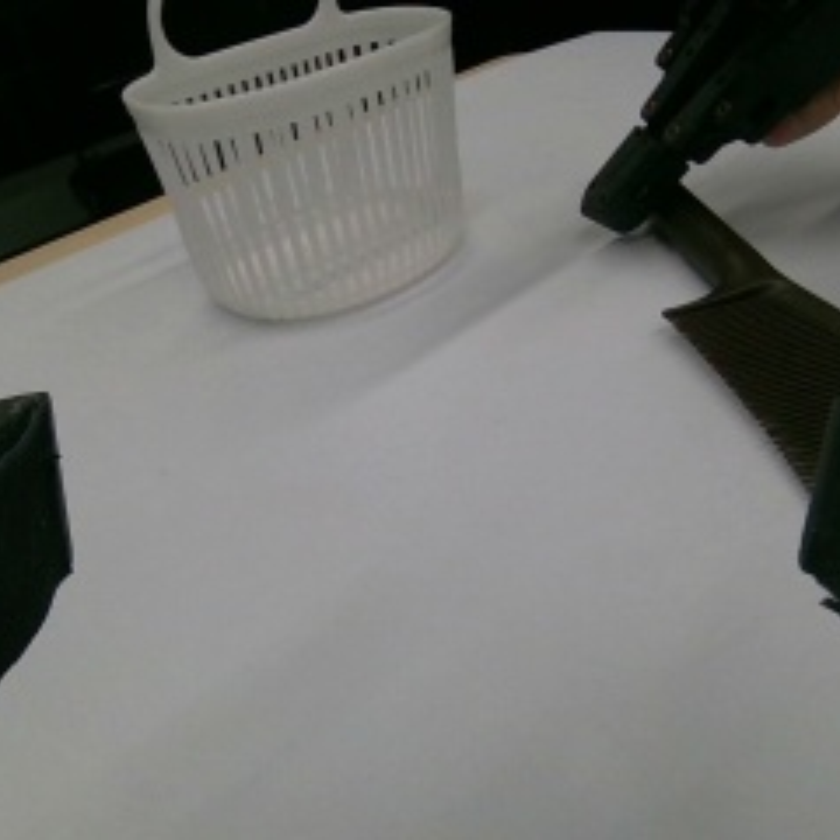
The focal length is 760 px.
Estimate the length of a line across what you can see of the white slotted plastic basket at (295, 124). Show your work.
True size ≈ 12.5 cm
Edges: (152, 159), (456, 159)
Apparent size = 456 - 152 = 304 px
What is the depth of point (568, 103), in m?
0.517
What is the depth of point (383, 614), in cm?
19.2
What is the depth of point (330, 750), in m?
0.164
